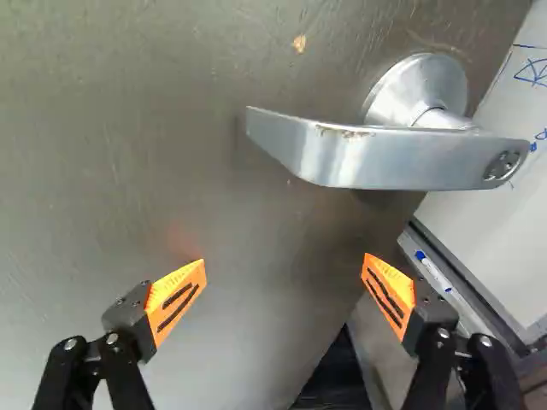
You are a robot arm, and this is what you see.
The spot at x=479, y=215 sits 440mm from the camera.
The spot at x=438, y=325 sits 108mm from the camera.
Straight-line distance, the spot at x=358, y=331 to the whiteboard seen at x=513, y=248: 767mm.
The 3D distance between the spot at x=479, y=215 and the marker seen at x=434, y=272 comes to 166mm.
The direct distance between the spot at x=335, y=365 and the spot at x=353, y=328 works out to 186mm.
Seen from the camera, the spot at x=358, y=331 lies at a depth of 958mm.
From where the picture was taken, the whiteboard seen at x=513, y=248 is about 375mm away.
